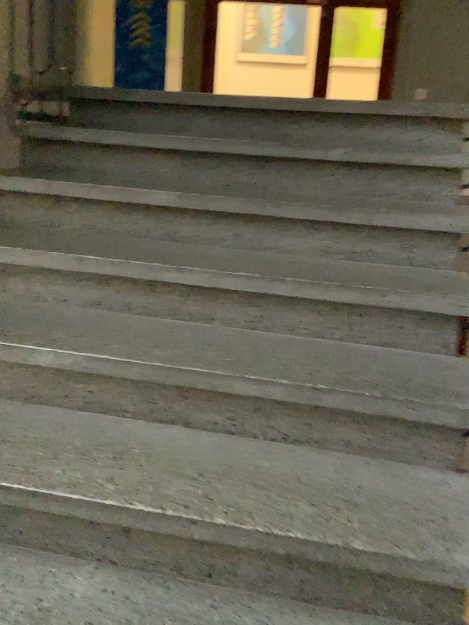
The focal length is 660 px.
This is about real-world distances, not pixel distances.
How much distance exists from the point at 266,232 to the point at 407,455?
0.80m

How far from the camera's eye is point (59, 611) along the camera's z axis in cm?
116

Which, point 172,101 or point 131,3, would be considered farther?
point 131,3

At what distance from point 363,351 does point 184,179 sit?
3.14ft

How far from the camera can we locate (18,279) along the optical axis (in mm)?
1903

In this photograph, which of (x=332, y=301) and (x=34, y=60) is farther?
(x=34, y=60)

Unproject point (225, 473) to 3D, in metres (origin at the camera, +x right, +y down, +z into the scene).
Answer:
(-0.02, 0.32, 1.35)

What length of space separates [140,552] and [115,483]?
5.5 inches

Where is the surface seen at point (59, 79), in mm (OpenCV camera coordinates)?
(-991, -1321, 3709)

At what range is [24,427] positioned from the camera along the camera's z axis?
148 centimetres

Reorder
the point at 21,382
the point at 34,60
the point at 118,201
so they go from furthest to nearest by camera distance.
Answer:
1. the point at 34,60
2. the point at 118,201
3. the point at 21,382

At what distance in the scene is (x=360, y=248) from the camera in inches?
75.0

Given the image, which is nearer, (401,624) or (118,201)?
(401,624)

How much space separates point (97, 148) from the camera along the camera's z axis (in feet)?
7.84

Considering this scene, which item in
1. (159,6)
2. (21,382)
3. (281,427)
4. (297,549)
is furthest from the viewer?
(159,6)

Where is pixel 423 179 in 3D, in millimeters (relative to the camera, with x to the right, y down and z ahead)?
(600, -424, 2103)

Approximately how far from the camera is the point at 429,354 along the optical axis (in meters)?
1.57

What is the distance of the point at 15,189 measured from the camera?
7.19 feet

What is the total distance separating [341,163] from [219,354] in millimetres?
949

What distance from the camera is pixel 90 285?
1.85m

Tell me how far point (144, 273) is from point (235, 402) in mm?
481

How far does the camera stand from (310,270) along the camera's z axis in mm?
1783

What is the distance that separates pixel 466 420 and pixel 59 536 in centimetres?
84
